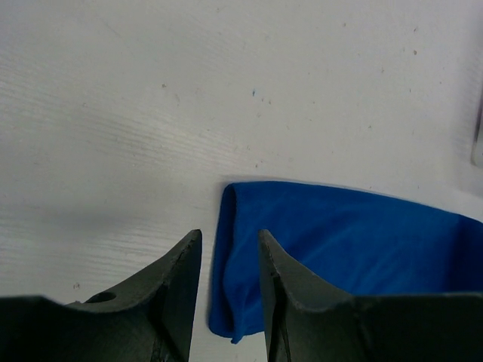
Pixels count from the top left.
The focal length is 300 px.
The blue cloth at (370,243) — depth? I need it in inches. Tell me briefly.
13.9 inches, roughly.
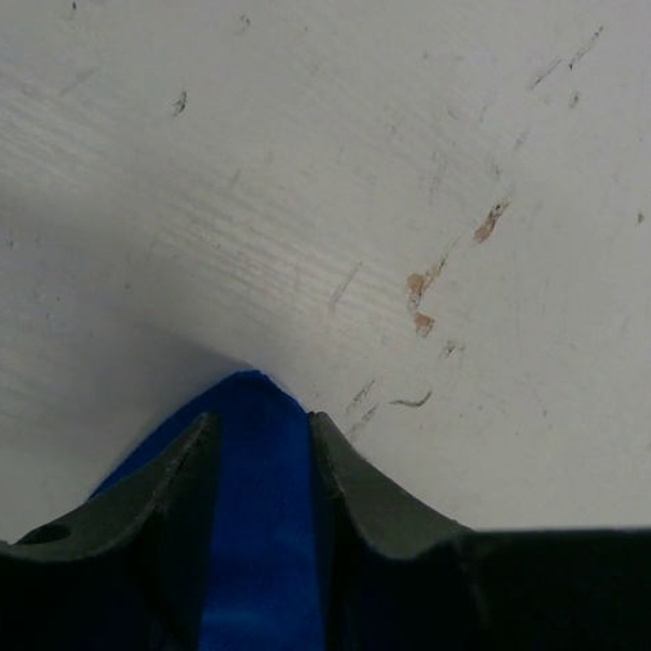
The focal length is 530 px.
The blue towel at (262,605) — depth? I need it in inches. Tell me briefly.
6.9 inches, roughly.
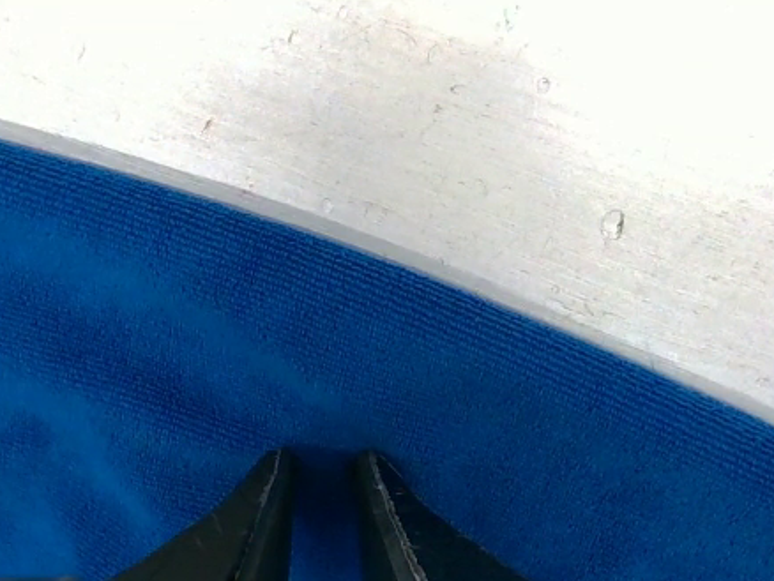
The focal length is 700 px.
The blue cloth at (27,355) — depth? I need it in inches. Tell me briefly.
6.1 inches, roughly.
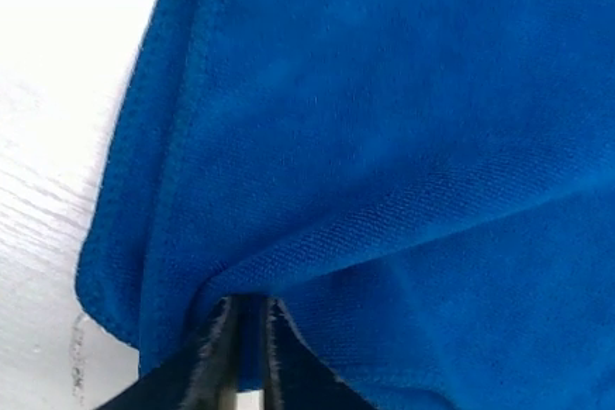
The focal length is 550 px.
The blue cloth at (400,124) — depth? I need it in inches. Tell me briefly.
6.3 inches, roughly.
